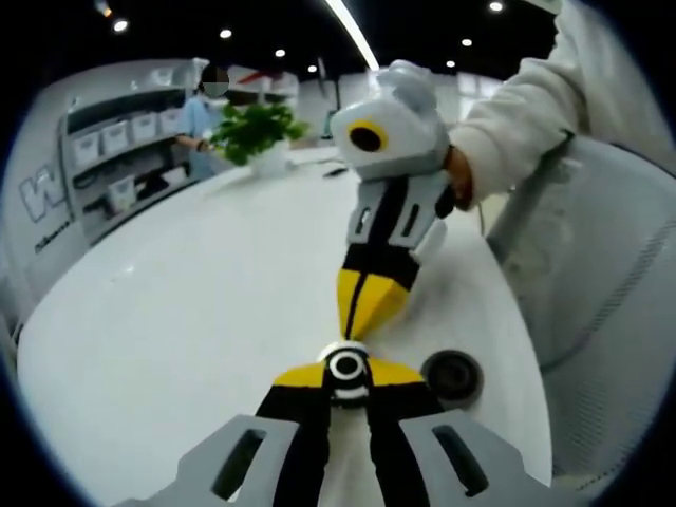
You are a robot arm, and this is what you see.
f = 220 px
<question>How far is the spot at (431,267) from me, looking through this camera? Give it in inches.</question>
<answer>It's about 9.0 in away.</answer>
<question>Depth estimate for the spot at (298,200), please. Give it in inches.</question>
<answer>The spot at (298,200) sits about 18.5 in away.</answer>
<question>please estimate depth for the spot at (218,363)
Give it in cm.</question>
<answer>Looks like 14.3 cm.</answer>
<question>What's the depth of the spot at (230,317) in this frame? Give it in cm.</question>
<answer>Somewhere near 18.6 cm.</answer>
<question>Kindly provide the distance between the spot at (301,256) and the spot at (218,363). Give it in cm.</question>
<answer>~16.0 cm</answer>
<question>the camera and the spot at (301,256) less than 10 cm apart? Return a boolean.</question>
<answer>false</answer>
